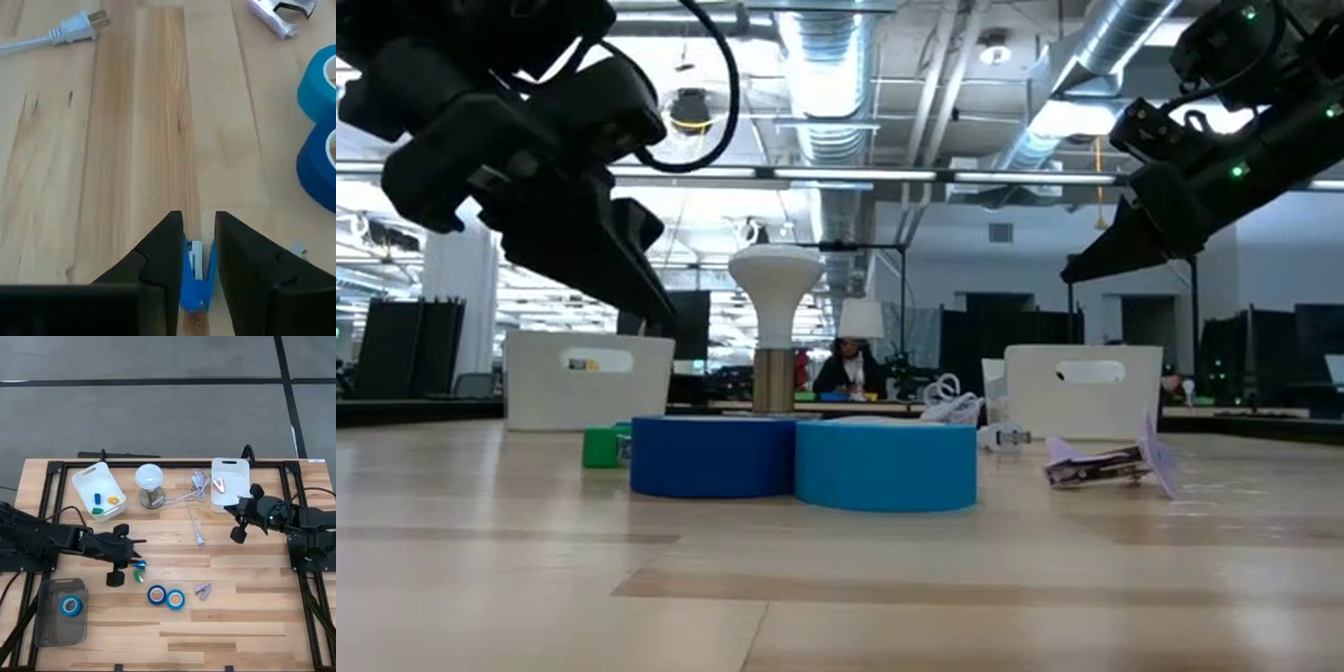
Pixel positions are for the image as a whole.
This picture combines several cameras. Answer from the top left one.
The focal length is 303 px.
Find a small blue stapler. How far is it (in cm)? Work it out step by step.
Pixel: (195, 279)
Edges: (196, 311), (200, 240)
Span in pixels = √((200 − 196)² + (311 − 240)²) = 71 px
True span ≈ 3.7 cm
Distance = focal length × true span ÷ span in pixels = 303 × 3.7 ÷ 71 = 15.8 cm
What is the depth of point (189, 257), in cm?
16.2
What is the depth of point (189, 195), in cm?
19.4
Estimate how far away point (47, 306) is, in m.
0.035
